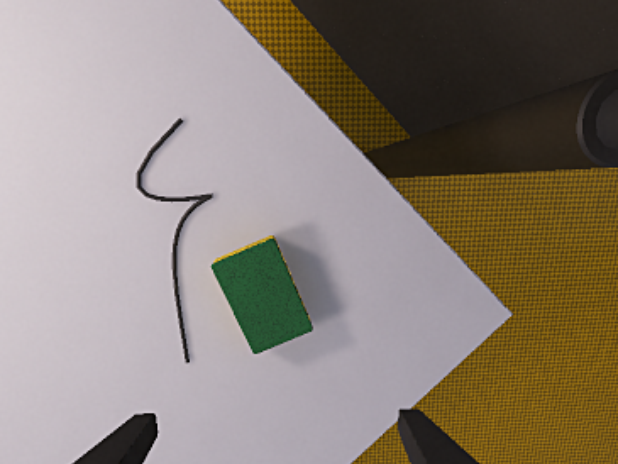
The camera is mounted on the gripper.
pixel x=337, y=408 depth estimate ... 17 inches
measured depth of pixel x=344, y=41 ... 47 inches
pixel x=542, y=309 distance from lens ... 58 inches
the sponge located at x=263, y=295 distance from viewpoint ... 15 inches
